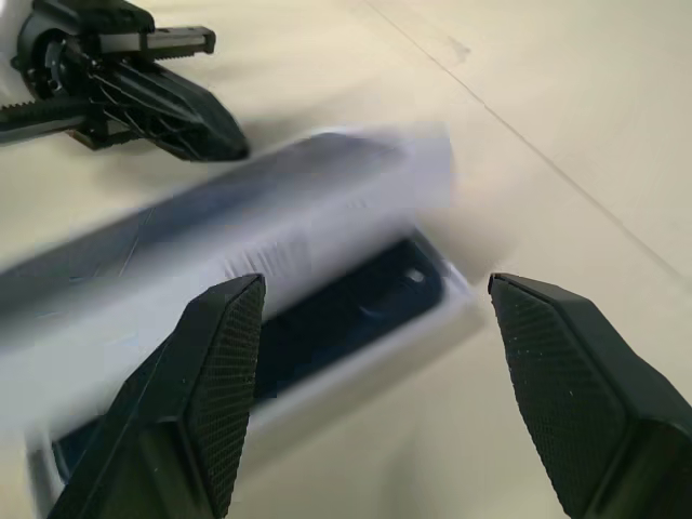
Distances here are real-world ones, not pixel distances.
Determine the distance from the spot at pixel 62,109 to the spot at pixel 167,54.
About 5.7cm.
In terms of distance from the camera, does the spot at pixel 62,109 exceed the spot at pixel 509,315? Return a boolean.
true
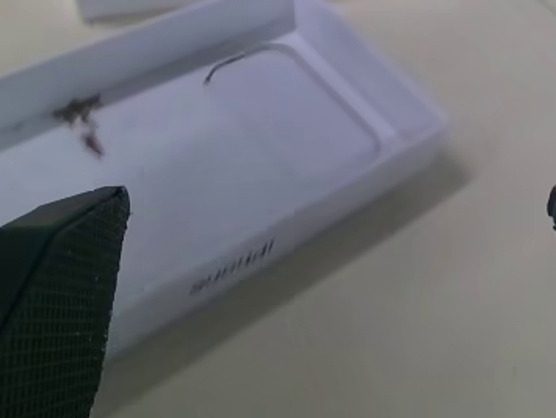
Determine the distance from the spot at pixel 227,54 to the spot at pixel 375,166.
About 8.7cm.
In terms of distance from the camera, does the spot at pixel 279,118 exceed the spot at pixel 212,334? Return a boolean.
true
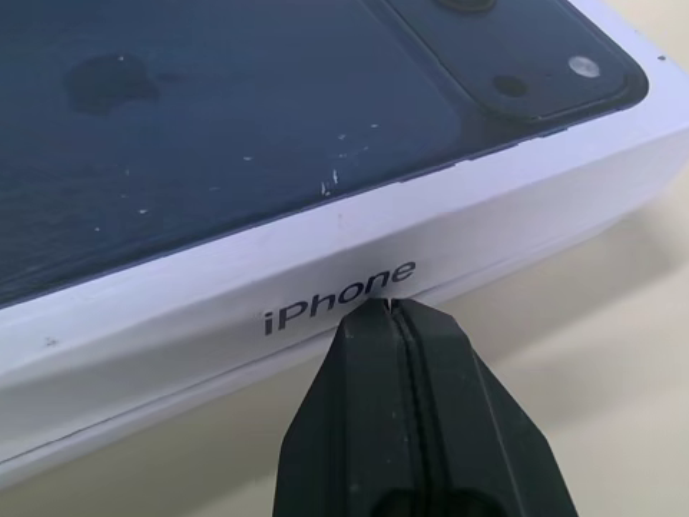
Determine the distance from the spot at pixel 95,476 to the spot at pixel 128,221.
About 4.9cm.
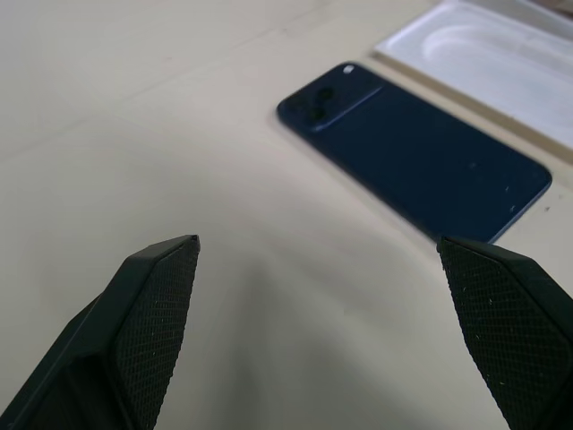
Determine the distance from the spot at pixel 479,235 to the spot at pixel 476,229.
About 0.3cm.
